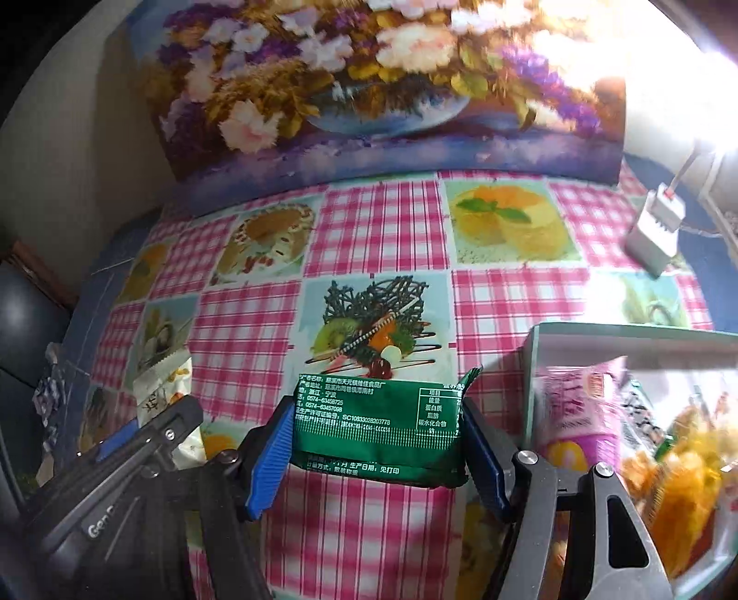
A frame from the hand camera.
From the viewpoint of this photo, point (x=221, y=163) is 0.284 metres away.
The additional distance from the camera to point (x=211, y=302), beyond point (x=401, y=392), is 0.149 metres.
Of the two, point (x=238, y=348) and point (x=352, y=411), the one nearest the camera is point (x=352, y=411).
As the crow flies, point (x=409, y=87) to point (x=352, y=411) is 0.289 metres.
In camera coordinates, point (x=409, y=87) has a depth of 0.206 metres.
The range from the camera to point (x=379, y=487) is 0.153 metres.
